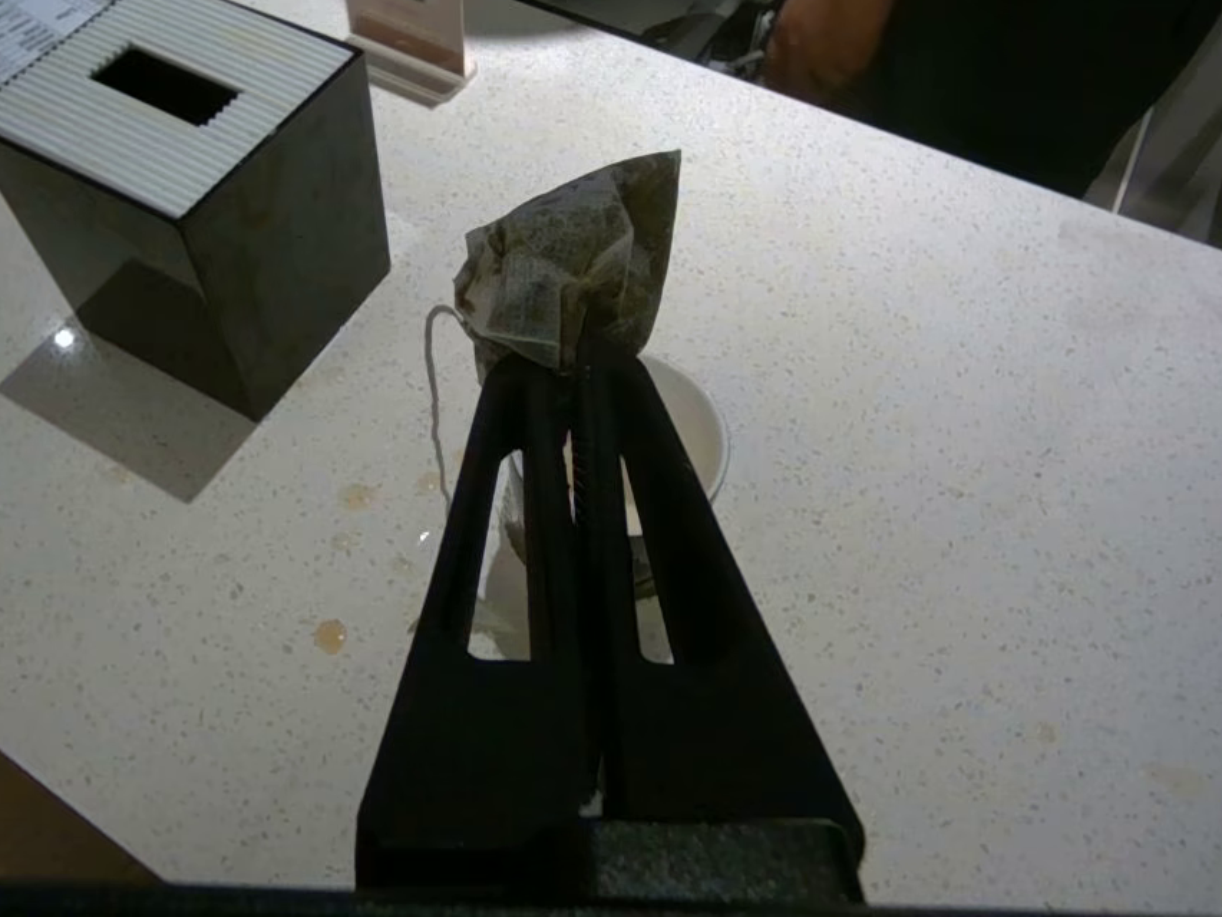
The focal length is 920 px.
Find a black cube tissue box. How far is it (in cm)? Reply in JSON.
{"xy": [177, 147], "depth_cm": 39.7}
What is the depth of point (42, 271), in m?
0.566
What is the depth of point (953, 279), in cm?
53.6
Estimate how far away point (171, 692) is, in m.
0.422
